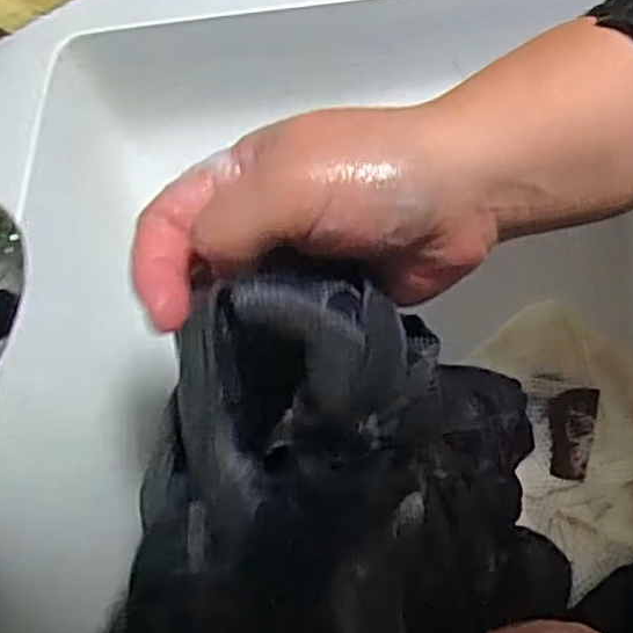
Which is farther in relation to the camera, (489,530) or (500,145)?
(489,530)

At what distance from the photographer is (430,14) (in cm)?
34.6

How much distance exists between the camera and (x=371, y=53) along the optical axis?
361mm

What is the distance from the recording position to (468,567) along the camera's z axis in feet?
1.07

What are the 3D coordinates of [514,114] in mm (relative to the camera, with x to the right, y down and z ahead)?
(66, -67, 224)

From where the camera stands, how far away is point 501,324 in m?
0.39

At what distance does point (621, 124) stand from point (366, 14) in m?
0.17

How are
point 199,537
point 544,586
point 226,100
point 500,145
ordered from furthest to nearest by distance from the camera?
point 226,100, point 544,586, point 199,537, point 500,145

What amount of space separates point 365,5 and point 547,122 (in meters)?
0.16

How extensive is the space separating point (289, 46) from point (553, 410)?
0.23 m

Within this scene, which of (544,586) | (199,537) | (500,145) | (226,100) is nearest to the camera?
(500,145)

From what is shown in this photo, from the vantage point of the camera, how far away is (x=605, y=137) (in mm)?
226

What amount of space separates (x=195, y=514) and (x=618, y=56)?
20.7cm

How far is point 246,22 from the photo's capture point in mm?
350

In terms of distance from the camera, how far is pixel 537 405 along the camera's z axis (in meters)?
0.37

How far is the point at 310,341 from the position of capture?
0.22 meters

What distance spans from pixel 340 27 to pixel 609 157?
0.18 meters

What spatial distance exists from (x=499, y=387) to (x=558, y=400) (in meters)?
0.03

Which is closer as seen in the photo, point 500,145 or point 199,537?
point 500,145

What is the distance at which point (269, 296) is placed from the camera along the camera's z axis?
0.23 m

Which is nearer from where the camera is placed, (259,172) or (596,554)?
(259,172)

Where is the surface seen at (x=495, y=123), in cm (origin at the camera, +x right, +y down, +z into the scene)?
(5.9, -6.4, 22.3)

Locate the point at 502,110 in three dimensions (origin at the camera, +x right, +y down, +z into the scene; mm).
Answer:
(62, -68, 225)
